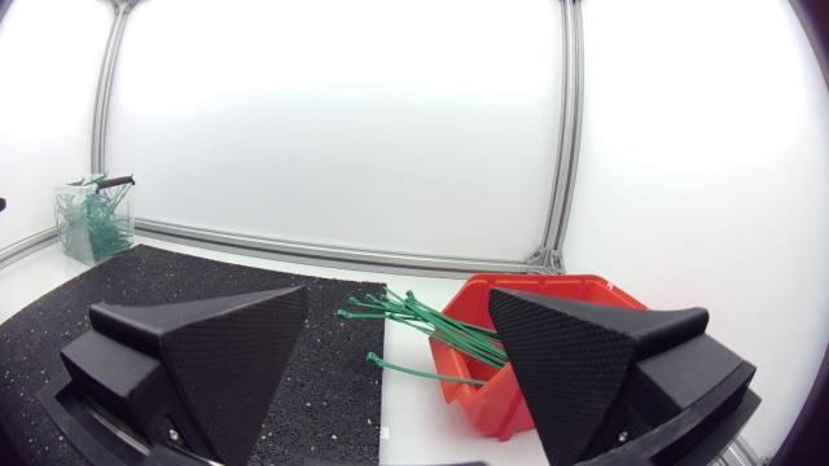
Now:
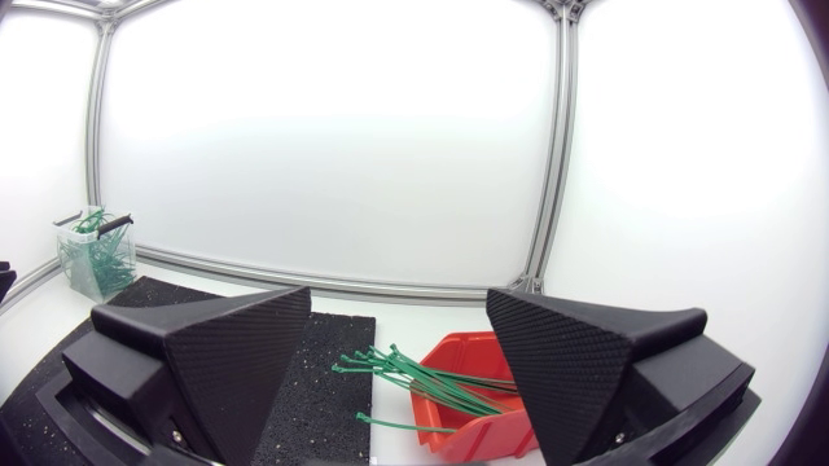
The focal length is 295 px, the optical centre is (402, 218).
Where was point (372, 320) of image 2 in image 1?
[382, 285]
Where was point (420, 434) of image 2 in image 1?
[445, 387]
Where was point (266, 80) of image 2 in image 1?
[280, 47]
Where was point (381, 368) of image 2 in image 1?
[396, 314]
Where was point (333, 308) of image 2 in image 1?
[340, 275]
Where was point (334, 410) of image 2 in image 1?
[338, 371]
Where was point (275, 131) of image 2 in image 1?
[287, 95]
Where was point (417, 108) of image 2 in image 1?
[430, 72]
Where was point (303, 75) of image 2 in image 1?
[318, 42]
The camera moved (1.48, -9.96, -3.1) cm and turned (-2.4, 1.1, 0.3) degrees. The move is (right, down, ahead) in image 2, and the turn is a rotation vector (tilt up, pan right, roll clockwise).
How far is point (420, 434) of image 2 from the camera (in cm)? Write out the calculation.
In image 1: (445, 387)
Lens distortion: too large to triangulate
Depth ≈ 26.5 cm
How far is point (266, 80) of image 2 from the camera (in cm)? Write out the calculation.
In image 1: (280, 47)
Lens distortion: too large to triangulate
Depth ≈ 54.3 cm
